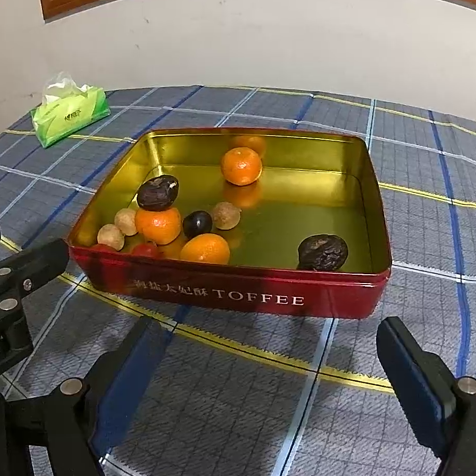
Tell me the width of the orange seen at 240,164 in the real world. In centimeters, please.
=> 4.2 centimeters.
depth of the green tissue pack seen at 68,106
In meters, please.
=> 0.418 meters.
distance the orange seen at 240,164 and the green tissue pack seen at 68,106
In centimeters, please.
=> 35.1 centimeters.
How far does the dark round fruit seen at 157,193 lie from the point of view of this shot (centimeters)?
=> 23.7 centimeters.
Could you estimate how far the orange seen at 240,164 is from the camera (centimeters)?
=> 30.9 centimeters.
